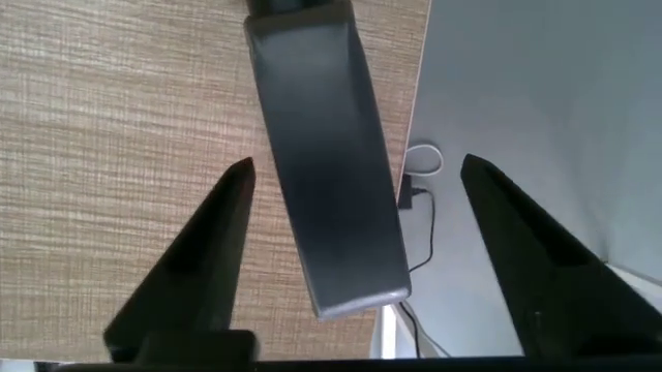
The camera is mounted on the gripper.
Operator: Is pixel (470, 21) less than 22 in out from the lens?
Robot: No
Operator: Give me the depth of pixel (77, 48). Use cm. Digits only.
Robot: 14
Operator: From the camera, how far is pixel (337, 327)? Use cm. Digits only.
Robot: 18
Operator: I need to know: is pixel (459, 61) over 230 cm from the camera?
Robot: No
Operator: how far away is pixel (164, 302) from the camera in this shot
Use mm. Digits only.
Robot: 72
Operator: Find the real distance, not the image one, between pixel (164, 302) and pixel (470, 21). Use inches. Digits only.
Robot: 41
